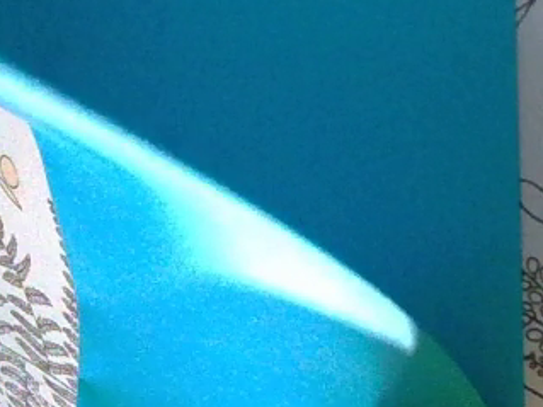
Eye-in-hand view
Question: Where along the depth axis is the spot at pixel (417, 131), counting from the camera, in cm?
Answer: 6.6 cm, roughly.

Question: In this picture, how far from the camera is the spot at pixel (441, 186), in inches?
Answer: Around 2.6 in.

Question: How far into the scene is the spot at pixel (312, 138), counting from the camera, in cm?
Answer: Close to 6.8 cm.

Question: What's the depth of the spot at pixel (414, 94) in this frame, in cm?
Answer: 6.5 cm, roughly.

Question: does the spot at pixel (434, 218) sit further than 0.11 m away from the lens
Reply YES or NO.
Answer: NO

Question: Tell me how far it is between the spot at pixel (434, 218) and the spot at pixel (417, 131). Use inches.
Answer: Close to 0.4 in.

